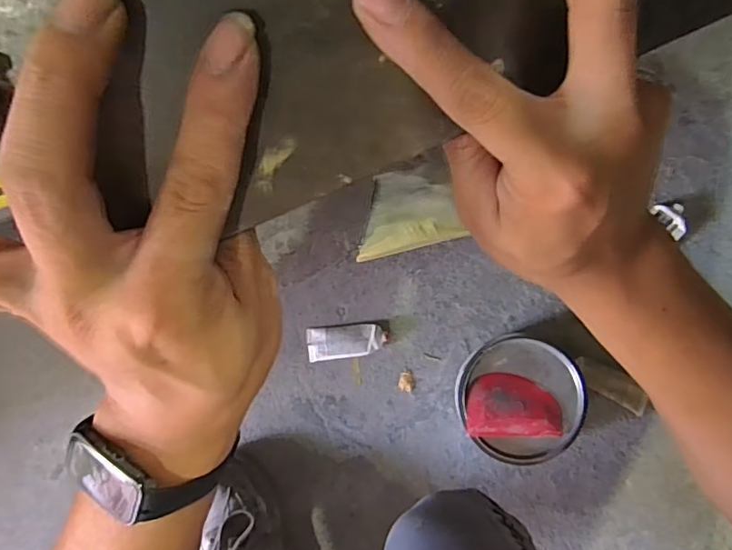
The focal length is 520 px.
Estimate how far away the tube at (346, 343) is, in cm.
70.3
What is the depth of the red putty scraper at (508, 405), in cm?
61.0
